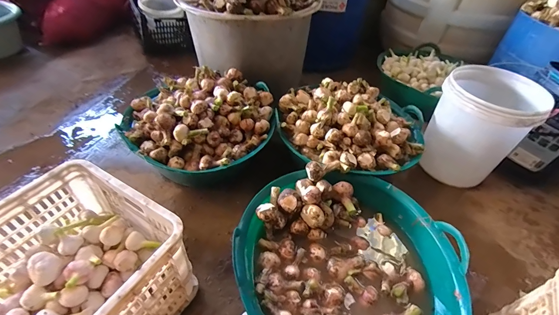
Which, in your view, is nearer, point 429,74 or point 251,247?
point 251,247

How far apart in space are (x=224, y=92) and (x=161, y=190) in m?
0.416

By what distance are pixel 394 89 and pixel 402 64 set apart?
18.6 cm

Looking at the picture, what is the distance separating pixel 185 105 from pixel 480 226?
1100mm

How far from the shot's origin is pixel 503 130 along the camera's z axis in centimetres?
88.1

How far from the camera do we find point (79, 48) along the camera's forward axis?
2089 mm

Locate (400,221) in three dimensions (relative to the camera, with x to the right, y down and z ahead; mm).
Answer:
(356, 188, 832)

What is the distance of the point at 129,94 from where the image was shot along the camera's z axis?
160.3cm

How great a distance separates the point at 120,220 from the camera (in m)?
0.722

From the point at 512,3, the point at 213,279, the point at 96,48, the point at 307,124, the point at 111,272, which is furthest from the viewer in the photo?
the point at 96,48

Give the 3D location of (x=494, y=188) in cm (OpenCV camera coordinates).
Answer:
(84.5, 12.0, 111.4)

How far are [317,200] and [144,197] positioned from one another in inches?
16.68

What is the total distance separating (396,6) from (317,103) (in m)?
1.141

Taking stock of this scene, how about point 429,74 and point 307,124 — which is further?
point 429,74

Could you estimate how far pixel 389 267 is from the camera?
73.6 cm

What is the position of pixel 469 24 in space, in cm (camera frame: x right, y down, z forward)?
(100.7, -70.6, 150.6)

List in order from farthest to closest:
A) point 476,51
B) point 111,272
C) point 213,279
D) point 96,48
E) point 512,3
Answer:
point 96,48
point 476,51
point 512,3
point 213,279
point 111,272

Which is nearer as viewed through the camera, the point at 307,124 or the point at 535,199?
the point at 307,124

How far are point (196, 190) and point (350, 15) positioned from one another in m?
1.262

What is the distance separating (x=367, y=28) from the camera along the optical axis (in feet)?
6.852

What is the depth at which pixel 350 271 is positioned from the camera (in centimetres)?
71.0

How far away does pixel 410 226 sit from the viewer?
81.1 cm

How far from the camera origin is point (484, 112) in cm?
89.1
